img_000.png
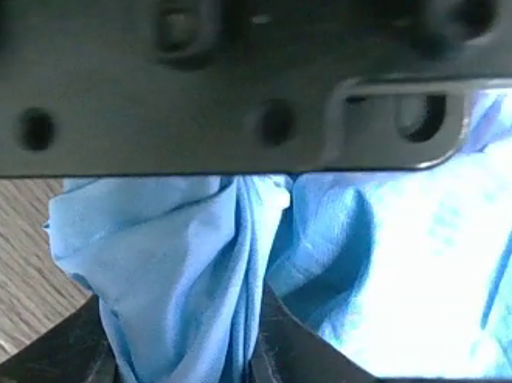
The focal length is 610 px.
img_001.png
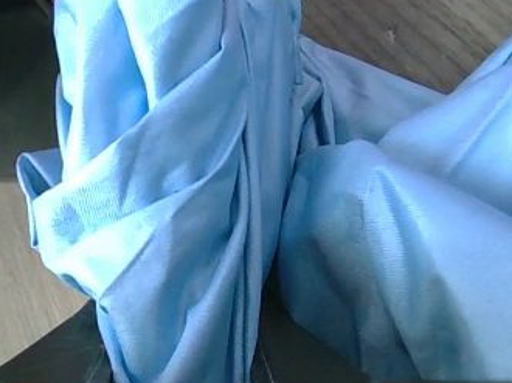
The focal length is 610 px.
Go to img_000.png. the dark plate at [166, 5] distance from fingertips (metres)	0.111
